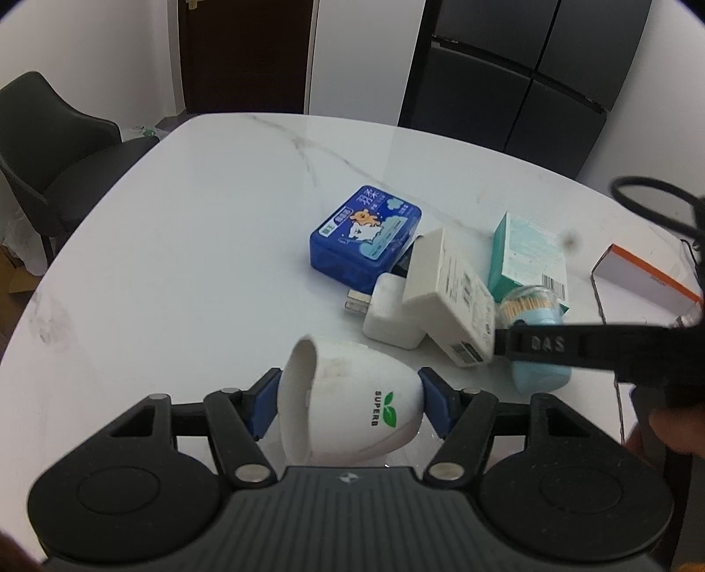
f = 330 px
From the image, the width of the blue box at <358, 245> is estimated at 2.4 in.
